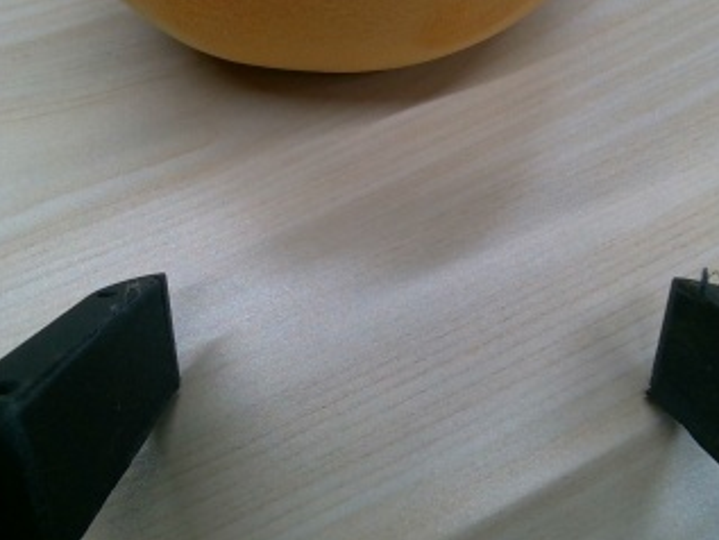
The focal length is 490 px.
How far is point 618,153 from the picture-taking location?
0.408ft

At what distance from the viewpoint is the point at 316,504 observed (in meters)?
0.093

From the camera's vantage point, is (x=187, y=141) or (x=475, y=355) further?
(x=187, y=141)

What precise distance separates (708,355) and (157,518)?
99 millimetres

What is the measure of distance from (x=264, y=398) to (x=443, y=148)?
0.241 ft

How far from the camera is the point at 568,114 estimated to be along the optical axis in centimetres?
13.0

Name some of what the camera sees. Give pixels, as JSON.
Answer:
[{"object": "orange plush toy", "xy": [336, 26]}]

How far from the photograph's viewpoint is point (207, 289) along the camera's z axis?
11.2cm

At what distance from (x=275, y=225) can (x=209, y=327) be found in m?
0.028

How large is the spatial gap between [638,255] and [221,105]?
11.2 centimetres

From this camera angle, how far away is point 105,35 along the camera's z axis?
14.5cm

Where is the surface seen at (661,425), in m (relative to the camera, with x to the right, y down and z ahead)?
(0.061, 0.031, 0.097)

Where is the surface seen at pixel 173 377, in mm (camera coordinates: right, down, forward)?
(-36, 21, 95)

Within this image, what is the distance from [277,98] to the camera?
0.442 ft

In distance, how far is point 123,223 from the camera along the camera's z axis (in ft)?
0.385

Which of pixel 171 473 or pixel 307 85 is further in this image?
pixel 307 85

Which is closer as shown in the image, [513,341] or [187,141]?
[513,341]

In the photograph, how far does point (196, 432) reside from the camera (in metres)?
0.099
